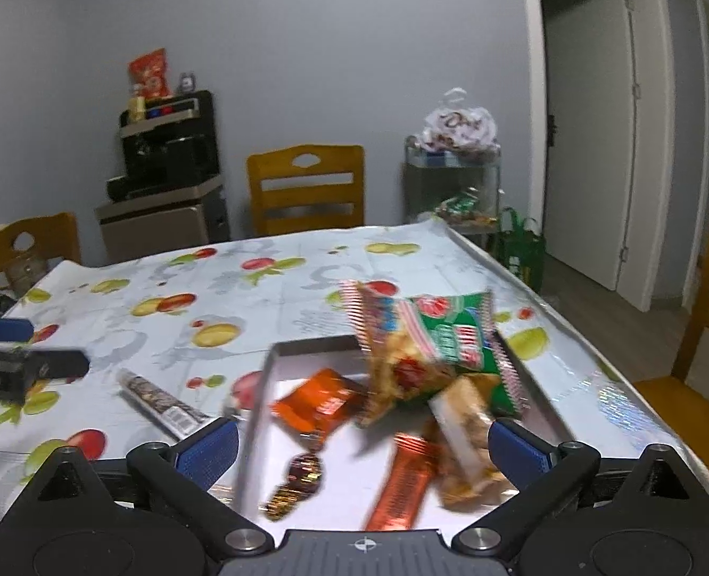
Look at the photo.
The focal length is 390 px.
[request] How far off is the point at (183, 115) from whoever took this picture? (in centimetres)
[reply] Estimated at 127.8 centimetres.
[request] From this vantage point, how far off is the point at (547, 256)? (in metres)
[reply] The camera is 2.742 metres from the point at (547, 256).
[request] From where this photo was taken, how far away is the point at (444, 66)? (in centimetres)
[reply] 139.9 centimetres.
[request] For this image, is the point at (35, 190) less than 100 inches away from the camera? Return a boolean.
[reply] True
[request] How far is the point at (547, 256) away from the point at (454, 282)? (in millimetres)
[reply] I get 2615 millimetres.
